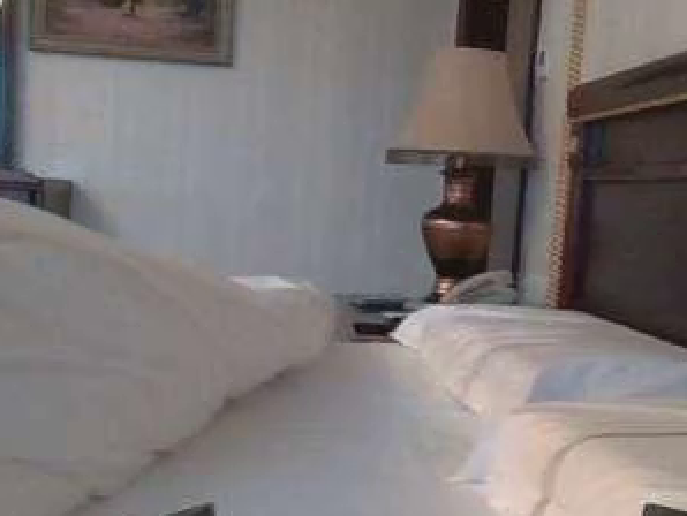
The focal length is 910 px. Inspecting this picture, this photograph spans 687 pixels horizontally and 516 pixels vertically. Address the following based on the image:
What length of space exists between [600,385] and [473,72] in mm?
1421

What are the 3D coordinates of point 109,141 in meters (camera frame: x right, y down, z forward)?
(-0.955, -0.474, 3.790)

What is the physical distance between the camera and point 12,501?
0.774 metres

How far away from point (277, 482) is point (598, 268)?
122.1 centimetres

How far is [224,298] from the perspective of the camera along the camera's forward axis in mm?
1112

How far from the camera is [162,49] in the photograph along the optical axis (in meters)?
3.777

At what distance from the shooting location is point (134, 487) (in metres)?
0.953

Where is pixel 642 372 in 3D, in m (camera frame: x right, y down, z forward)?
(0.440, 0.168, 1.299)

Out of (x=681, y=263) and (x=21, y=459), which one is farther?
(x=681, y=263)

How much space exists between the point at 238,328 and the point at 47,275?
39.5 centimetres

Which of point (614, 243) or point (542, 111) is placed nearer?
point (614, 243)

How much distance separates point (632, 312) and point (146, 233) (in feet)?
8.159

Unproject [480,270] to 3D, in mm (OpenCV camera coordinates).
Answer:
(404, 39, 2637)

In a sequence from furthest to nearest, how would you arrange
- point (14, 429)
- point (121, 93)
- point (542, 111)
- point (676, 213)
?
1. point (121, 93)
2. point (542, 111)
3. point (676, 213)
4. point (14, 429)

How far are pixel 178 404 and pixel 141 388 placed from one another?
90 mm

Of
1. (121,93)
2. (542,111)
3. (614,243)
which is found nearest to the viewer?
(614,243)

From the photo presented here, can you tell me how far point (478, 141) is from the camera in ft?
8.034

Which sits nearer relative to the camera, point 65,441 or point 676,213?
point 65,441

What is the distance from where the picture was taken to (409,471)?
1.067 meters

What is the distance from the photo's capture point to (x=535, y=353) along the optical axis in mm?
1387

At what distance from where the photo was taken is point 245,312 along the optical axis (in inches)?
46.36

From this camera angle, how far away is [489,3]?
3.734 metres

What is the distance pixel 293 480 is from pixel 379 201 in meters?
2.944
